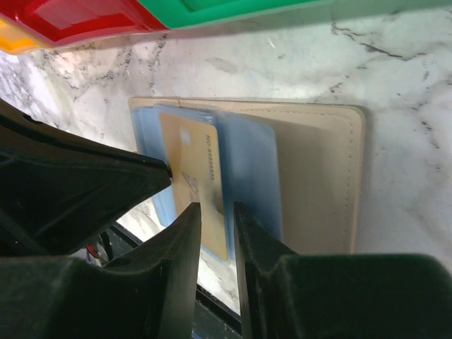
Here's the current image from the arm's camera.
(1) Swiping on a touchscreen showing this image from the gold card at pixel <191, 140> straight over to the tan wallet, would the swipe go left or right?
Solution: right
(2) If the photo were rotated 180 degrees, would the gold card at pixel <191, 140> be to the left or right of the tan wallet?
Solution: right
